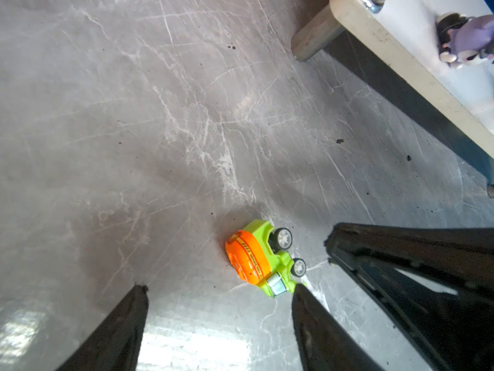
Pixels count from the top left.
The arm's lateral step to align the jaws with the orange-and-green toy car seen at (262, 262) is 28 mm right.
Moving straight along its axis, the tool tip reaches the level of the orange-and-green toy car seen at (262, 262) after 36 mm.
